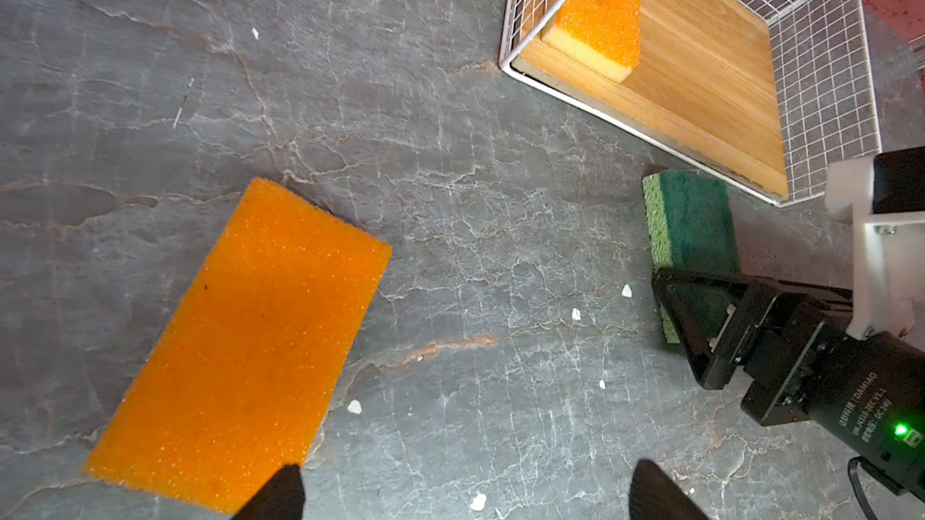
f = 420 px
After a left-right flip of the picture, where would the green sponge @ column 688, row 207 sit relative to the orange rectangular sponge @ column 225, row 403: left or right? left
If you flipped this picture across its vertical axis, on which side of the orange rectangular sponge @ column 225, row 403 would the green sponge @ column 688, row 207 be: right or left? left
